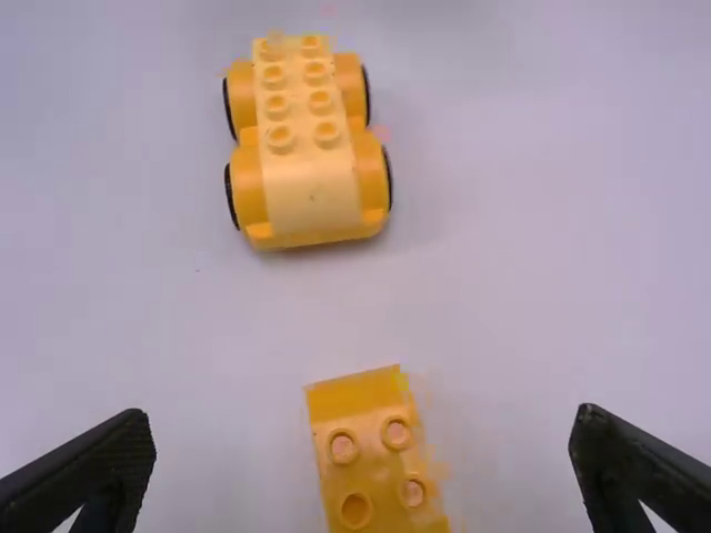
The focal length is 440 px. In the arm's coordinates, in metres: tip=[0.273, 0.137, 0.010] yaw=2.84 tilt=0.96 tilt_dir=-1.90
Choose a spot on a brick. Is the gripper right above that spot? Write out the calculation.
Brick: pixel (376, 449)
Where the gripper would land: (358, 445)
Gap right in the picture: about 0.004 m
Gap up in the picture: about -0.001 m
Picture right, in the arm's axes = (cos(yaw), sin(yaw)) = (cos(2.84), sin(2.84)) = (-0.955, 0.297)
Picture up, in the arm's axes = (-sin(yaw), cos(yaw)) = (-0.297, -0.955)
Move = gap right * picture right + gap up * picture up = 0.004 * (-0.955, 0.297) + (-0.001) * (-0.297, -0.955) = (-0.004, 0.002) m
Target = tip + move = (0.273, 0.137) + (-0.004, 0.002) = (0.269, 0.139) m
Distance to move = sqrt((-0.004)^2 + 0.002^2) = 0.004 m
Lined up (within 0.02 m)? 0.004 < 0.02, so yes
